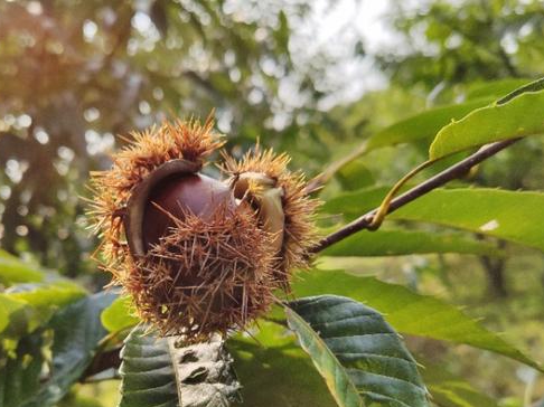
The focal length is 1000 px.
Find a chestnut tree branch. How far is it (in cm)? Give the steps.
Location: (414, 193)
Edges: (309, 252), (515, 138)
Size in pixels = sqrt((515 - 309)^2 + (252 - 138)^2) = 235 px
True size: about 7.5 cm
Distance from the camera = focal length * true size / size in pixels = 1000 * 7.5 / 235 = 31.9 cm
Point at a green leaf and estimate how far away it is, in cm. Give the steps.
Location: (408, 310)
Edges: (305, 274), (537, 366)
Size in pixels = sqrt((537 - 305)^2 + (366 - 274)^2) = 250 px
True size: about 8.5 cm
Distance from the camera = focal length * true size / size in pixels = 1000 * 8.5 / 250 = 34.0 cm
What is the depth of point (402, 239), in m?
0.361
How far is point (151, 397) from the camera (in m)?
0.302
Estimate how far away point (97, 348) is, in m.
0.370
